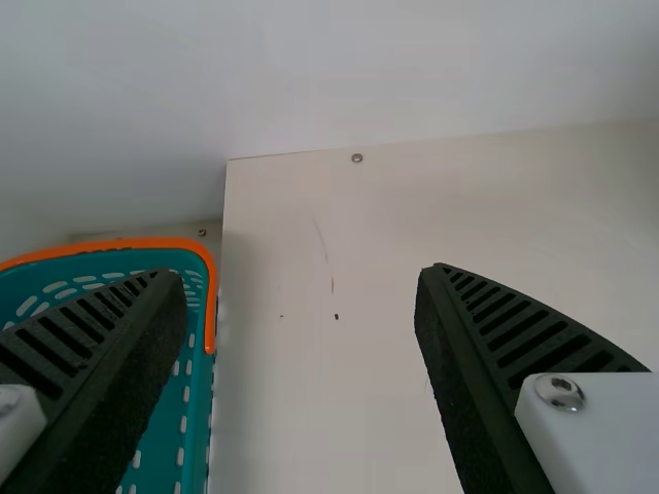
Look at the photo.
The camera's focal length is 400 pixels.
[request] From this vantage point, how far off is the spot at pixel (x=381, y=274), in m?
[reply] ~0.447 m
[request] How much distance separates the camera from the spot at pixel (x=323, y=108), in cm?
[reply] ~47.5 cm
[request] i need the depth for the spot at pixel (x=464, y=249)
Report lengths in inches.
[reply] ~17.8 in
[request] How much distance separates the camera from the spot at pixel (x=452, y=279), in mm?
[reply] ~109 mm
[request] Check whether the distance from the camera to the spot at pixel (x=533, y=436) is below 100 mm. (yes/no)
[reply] yes
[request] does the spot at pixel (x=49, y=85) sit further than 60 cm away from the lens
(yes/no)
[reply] no
